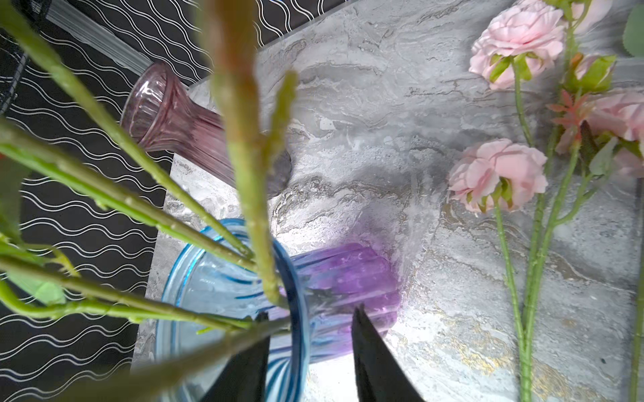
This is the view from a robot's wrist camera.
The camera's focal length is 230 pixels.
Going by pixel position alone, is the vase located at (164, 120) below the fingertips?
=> No.
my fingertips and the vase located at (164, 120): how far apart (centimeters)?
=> It's 23.3 cm.
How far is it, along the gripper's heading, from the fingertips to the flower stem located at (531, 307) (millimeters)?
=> I'd say 78 mm.
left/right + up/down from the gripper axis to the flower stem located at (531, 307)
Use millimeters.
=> Move the gripper 195 mm to the right and 85 mm down.
